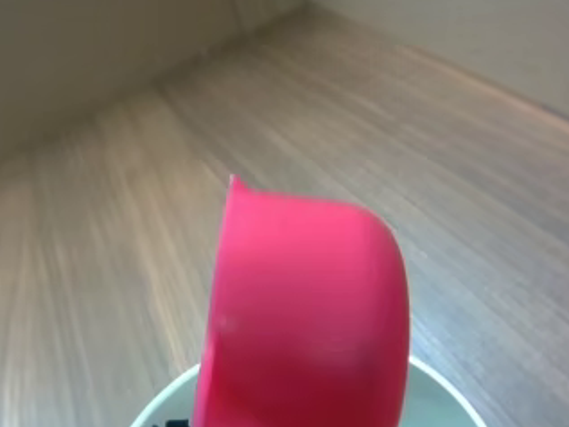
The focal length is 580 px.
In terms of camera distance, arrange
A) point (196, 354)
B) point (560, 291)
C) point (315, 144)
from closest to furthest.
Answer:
1. point (560, 291)
2. point (196, 354)
3. point (315, 144)

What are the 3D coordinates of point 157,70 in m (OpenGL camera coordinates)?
(-0.200, 0.222, -0.902)

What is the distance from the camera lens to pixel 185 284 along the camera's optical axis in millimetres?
506

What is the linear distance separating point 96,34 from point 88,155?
0.637 feet

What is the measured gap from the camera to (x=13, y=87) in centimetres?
83.1

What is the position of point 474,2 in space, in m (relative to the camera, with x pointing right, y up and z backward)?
(0.169, 0.191, -0.575)

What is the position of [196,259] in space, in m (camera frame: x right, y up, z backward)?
(-0.082, -0.042, -0.529)

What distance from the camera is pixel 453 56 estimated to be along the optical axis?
25.51 inches

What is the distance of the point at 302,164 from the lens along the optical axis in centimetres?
60.0

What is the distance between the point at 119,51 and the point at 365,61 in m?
0.374

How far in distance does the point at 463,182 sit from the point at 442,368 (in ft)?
0.609

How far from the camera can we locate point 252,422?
0.124 meters

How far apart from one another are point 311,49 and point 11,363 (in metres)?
0.550

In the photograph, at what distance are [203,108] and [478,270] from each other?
45.4cm

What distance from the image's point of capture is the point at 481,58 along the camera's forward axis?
60.5 cm

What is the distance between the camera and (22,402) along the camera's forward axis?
0.448 m

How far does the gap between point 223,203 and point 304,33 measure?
0.374 meters

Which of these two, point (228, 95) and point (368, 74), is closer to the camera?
point (368, 74)

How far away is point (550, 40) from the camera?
1.676ft

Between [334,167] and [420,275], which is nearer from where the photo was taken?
[420,275]

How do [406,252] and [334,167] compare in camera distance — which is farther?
[334,167]

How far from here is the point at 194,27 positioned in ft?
2.928

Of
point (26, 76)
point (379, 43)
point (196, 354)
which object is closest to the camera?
point (196, 354)
